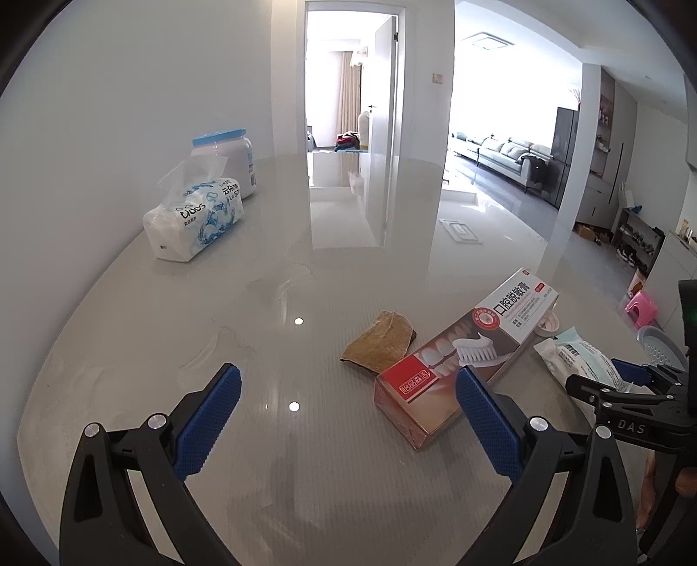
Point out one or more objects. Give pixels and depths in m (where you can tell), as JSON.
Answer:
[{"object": "toothpaste box", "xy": [461, 353], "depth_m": 0.176}, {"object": "brown scrap", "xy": [379, 345], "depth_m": 0.221}, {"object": "packet", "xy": [579, 356]}, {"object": "tissue pack", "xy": [191, 213], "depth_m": 0.316}, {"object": "blue lid", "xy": [220, 136], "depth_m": 0.436}]

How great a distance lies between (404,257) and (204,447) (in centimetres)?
32.5

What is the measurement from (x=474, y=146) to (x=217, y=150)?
20.118 ft

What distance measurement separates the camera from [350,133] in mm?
3623

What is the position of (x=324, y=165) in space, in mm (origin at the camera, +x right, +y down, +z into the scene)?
(-83, -410, 802)

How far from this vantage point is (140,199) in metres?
0.426

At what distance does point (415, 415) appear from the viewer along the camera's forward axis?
14.5 cm

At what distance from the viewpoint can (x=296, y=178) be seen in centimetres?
67.0

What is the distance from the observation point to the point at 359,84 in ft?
14.253

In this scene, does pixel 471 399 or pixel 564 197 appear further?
pixel 564 197

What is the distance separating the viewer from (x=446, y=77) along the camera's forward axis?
1.580 m

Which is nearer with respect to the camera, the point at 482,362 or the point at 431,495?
the point at 431,495

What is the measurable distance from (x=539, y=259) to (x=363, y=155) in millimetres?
810

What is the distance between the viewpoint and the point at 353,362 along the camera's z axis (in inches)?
8.23

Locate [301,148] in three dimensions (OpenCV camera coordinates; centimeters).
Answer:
(-40.0, -118.5, 196.9)

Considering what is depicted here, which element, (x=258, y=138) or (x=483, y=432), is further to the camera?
(x=258, y=138)

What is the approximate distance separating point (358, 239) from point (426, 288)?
0.450 feet

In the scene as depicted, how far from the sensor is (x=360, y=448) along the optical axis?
0.161 m
